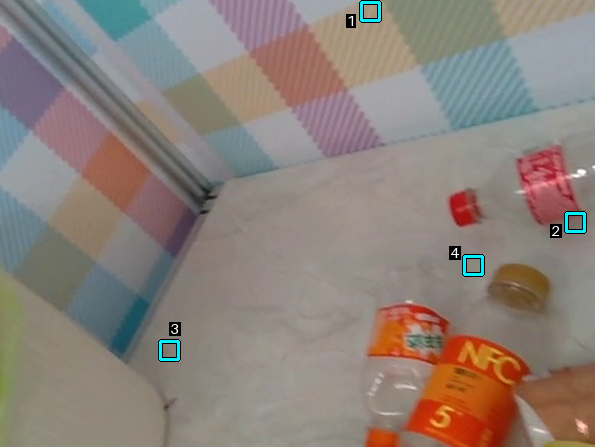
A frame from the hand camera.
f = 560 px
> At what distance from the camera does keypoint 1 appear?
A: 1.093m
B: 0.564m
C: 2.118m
B
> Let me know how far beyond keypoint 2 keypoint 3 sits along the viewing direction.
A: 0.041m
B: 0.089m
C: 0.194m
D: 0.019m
C
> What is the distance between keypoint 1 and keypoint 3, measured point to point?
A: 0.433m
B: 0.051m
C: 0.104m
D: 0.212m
A
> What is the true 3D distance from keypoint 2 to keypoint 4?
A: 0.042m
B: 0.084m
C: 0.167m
B
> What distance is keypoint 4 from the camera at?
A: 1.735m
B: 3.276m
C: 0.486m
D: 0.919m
C
